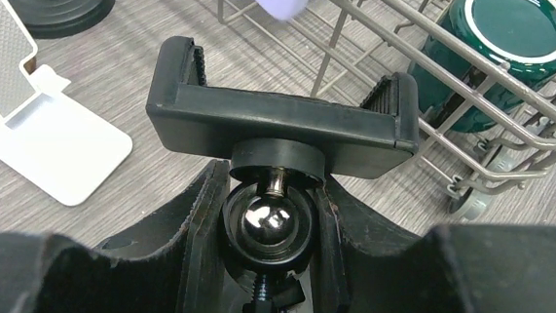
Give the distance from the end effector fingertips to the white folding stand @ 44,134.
roughly 21.7 centimetres
